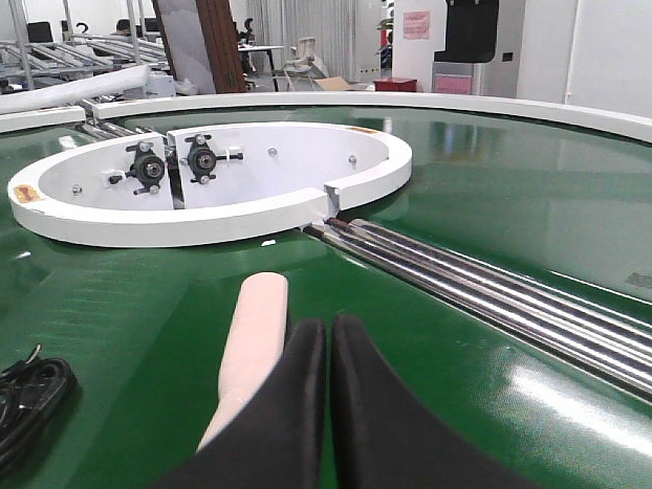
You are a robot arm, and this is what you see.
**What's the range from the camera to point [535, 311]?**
467 mm

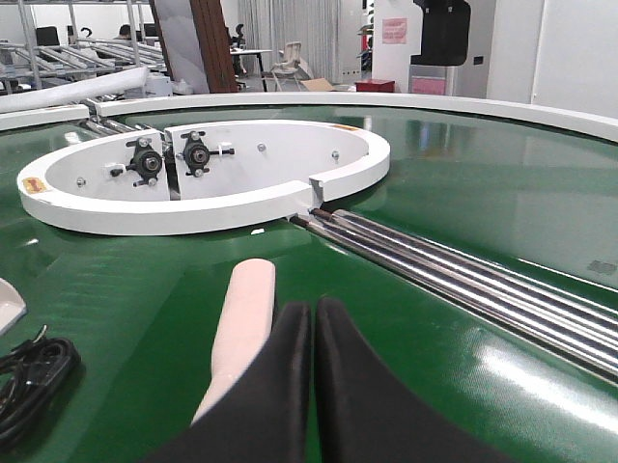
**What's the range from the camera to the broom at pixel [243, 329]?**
328 mm

